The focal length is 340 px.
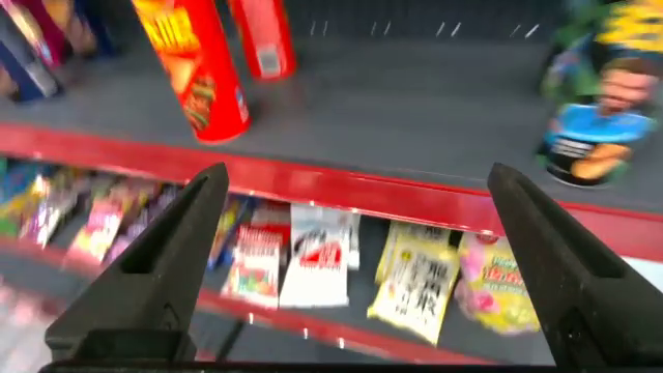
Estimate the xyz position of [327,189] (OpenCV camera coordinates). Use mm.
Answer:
(-4, 2, 329)

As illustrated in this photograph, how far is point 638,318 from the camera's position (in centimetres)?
6.8

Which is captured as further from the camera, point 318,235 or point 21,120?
point 318,235

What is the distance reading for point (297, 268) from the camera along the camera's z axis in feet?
2.295

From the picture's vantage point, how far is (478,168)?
0.309 metres

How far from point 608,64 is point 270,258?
619 mm

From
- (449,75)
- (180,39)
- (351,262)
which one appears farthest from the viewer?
(351,262)

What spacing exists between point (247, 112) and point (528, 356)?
0.605 m

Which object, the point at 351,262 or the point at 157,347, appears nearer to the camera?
the point at 157,347

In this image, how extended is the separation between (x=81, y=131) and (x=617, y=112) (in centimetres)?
54.6

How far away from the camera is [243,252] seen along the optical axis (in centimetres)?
73.8

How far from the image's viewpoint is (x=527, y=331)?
60.8 centimetres

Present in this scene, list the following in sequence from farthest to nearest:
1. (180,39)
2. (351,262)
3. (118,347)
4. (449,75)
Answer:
(351,262)
(449,75)
(180,39)
(118,347)

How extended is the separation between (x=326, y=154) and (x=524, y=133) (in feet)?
0.649

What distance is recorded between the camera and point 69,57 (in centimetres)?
57.6

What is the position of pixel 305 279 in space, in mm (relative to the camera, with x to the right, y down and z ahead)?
(-53, 185, 689)

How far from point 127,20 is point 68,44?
0.134 m

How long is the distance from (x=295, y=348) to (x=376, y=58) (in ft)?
2.843

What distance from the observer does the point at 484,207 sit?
0.956 feet

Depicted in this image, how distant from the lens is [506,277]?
0.542m

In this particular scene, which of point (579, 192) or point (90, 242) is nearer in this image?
point (579, 192)

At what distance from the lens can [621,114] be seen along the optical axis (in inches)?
9.48

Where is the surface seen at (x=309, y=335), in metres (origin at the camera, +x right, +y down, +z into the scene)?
(-0.044, 0.293, 0.677)
